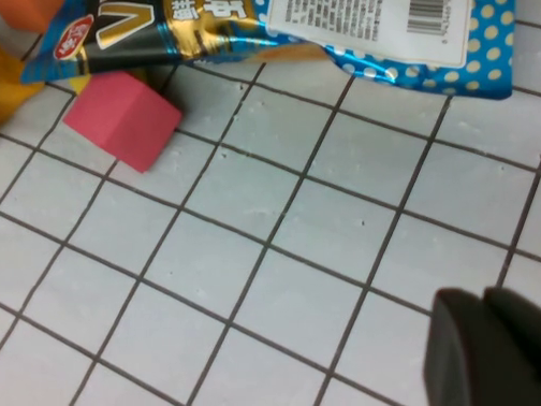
Input: Depth reading at the pink cube at [118, 113]?
a: 0.30 metres b: 1.07 metres c: 0.57 metres
Output: a: 0.30 metres
Input: how wide the pink cube at [118, 113] is?
a: 0.16 metres b: 0.05 metres c: 0.09 metres
Output: b: 0.05 metres
